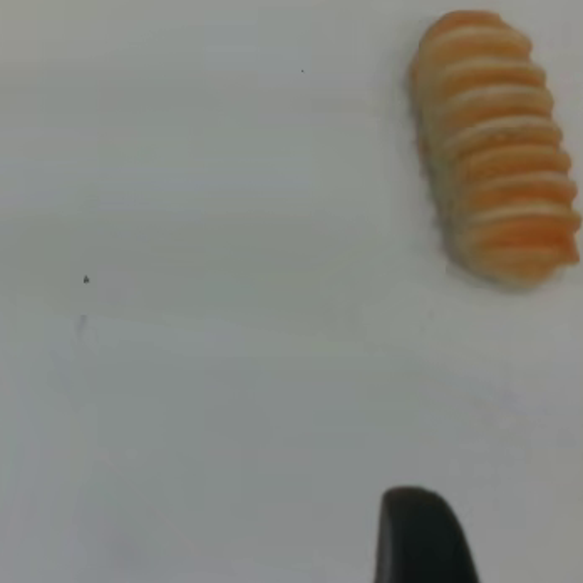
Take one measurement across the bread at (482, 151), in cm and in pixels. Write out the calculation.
Actual size ≈ 6.5 cm
Opposite edges: (425, 167), (559, 131)
Size in pixels = √((559 - 425)² + (167 - 131)²) = 139 px
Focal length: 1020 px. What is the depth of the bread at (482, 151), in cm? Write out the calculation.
Distance from the camera = focal length × actual size / size in pixels = 1020 × 6.5 / 139 = 47.7 cm
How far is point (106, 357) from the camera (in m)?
0.482
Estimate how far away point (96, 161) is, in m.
0.521
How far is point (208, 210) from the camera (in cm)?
51.2
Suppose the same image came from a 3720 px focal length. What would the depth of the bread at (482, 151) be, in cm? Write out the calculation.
Distance from the camera = focal length × actual size / size in pixels = 3720 × 6.5 / 139 = 174.0 cm
